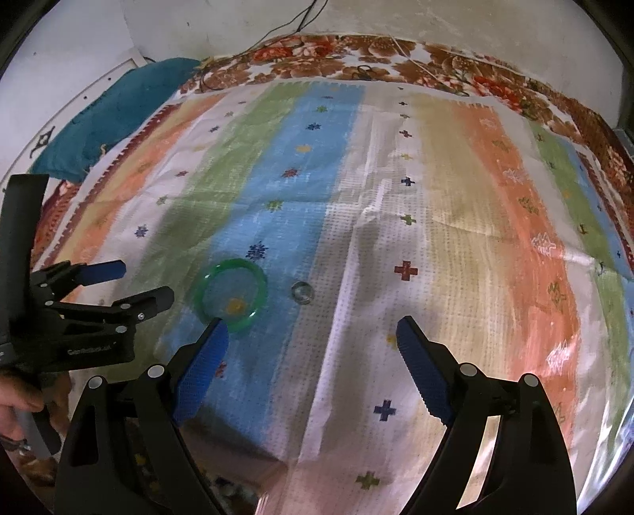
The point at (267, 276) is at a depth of 22.0 cm.
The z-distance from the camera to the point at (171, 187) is 31.3 cm.
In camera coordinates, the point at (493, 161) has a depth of 27.9 cm.
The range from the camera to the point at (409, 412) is 14.3 cm.
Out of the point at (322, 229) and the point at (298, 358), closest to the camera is the point at (298, 358).
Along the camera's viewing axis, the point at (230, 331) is 19.7 cm out.
